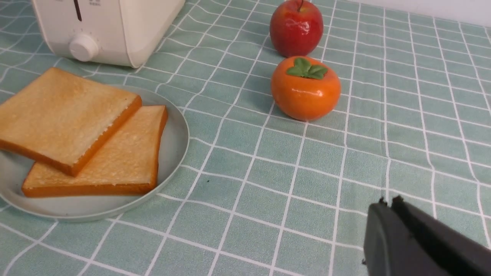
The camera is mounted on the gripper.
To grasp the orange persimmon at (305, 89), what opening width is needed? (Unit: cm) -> 8.4
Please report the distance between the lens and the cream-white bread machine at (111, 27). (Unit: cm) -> 41.8
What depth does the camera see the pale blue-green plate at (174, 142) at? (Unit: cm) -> 38.6
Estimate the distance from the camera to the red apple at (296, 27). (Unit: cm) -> 49.1
